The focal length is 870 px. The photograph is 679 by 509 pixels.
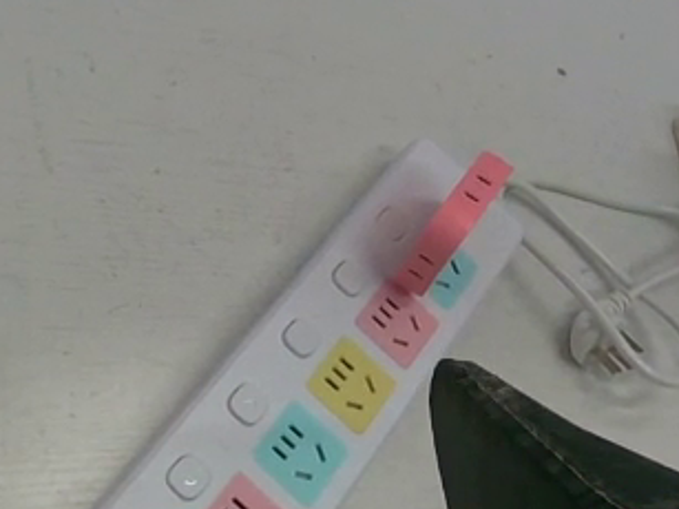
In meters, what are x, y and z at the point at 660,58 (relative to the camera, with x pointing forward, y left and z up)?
(0.645, -0.222, 0.137)

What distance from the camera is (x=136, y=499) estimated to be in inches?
13.05

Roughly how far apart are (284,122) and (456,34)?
0.15 metres

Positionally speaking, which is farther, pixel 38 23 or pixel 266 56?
pixel 266 56

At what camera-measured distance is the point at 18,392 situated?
1.168 feet

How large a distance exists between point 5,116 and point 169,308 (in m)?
0.12

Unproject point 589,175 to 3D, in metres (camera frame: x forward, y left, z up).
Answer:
(0.566, -0.153, 0.048)

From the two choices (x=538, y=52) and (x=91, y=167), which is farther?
(x=538, y=52)

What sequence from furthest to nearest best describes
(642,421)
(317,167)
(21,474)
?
(642,421)
(317,167)
(21,474)

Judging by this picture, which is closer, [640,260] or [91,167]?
[91,167]

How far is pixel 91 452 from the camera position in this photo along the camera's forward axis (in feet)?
1.18

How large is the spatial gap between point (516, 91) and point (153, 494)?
0.35 m

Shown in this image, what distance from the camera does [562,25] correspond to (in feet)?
2.01

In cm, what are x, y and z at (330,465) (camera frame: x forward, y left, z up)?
(37.7, 0.5, -9.2)

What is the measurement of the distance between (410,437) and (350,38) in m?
0.23

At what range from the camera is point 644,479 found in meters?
0.10

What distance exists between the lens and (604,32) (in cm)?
62.9

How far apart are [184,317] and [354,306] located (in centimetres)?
8.0

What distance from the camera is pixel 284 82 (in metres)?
0.48

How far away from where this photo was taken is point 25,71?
1.360 ft

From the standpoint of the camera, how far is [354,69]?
512 mm

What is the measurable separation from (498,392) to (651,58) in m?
0.57

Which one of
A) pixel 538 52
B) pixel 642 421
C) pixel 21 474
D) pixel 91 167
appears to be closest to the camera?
pixel 21 474
